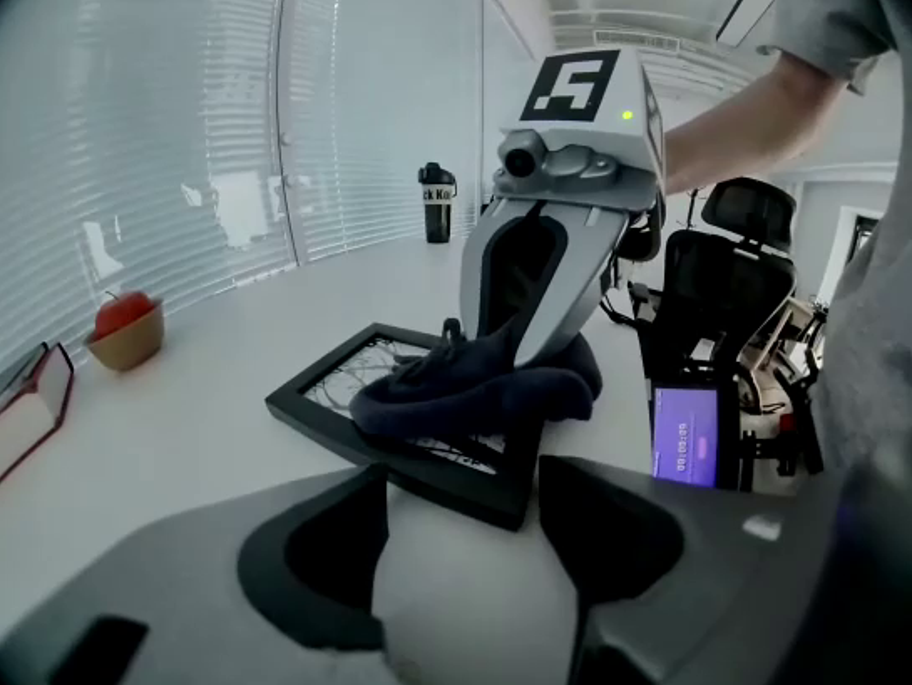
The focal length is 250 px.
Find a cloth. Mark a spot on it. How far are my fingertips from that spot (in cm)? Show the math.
Where the fingertips would meet: pixel (471, 458), depth ≈ 11.0 cm
Cloth: pixel (466, 389), depth ≈ 11.3 cm
Forward = object depth - fingertip depth = 11.3 - 11.0 = 0.3 cm
Right of the fingertips ≈ -0.2 cm
Down from the fingertips ≈ -3.2 cm
Total distance = √(forward² + right² + down²) = √(0.3² + (-0.2)² + (-3.2)²) = 3.2 cm
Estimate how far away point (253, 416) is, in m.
0.144
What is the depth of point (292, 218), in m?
0.511
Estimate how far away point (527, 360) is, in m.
0.122
